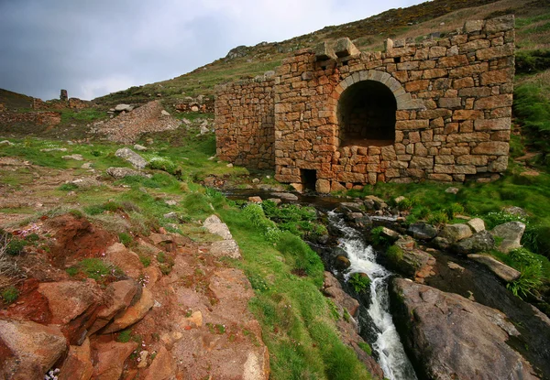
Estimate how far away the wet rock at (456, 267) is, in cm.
601.2
